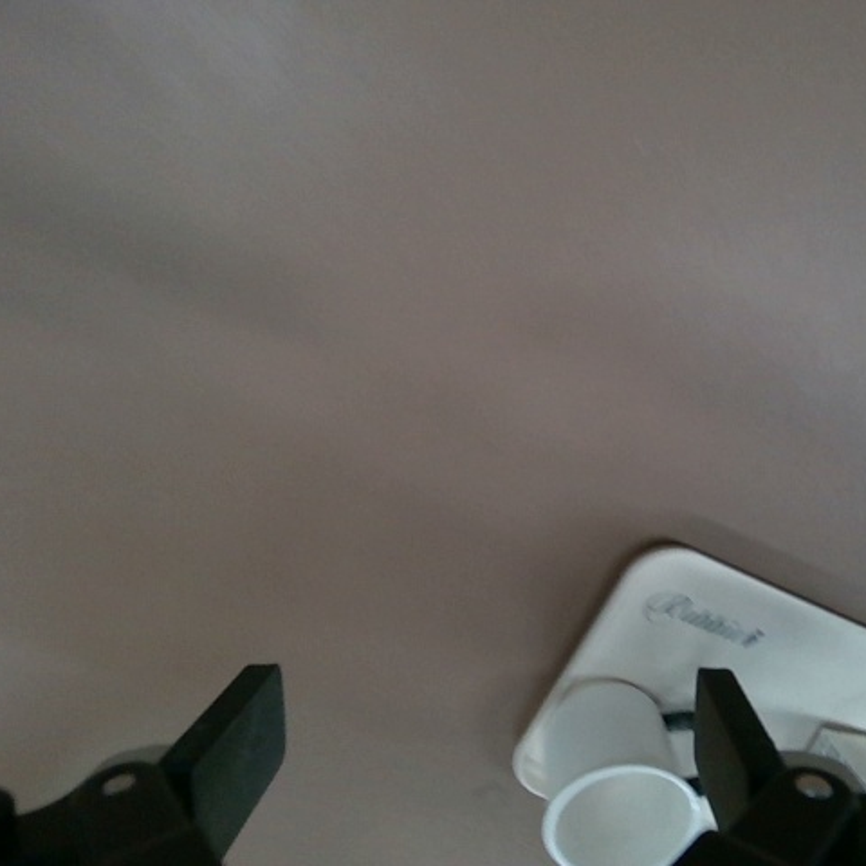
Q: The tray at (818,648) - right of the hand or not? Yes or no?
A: yes
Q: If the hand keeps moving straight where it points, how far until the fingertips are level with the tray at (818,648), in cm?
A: ~31.7 cm
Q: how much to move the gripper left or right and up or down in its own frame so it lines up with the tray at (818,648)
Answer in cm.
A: right 21.1 cm / down 11.2 cm
